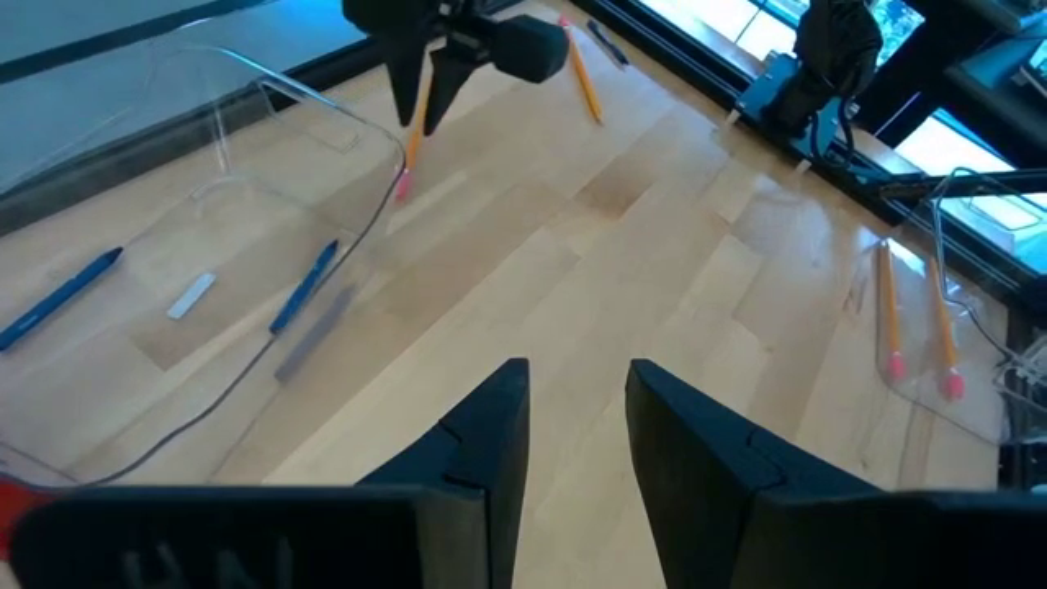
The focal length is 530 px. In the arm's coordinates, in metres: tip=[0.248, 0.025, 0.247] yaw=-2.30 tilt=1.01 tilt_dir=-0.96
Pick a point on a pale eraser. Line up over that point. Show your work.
Pale eraser: pixel (190, 295)
Where the gripper would land: (402, 576)
Error right in the picture: about -0.164 m
Error up in the picture: about 0.164 m
Picture right, in the arm's axes = (cos(yaw), sin(yaw)) = (cos(-2.30), sin(-2.30)) = (-0.666, -0.746)
Picture up, in the arm's axes = (-sin(yaw), cos(yaw)) = (0.746, -0.666)
Move = error right * picture right + error up * picture up = -0.164 * (-0.666, -0.746) + 0.164 * (0.746, -0.666) = (0.232, 0.013) m
Goal = tip + move = (0.248, 0.025) + (0.232, 0.013) = (0.480, 0.038) m
Distance to move = sqrt(0.232^2 + 0.013^2) = 0.232 m
Already lined up (within 0.02 m)? 0.232 >= 0.02, so no
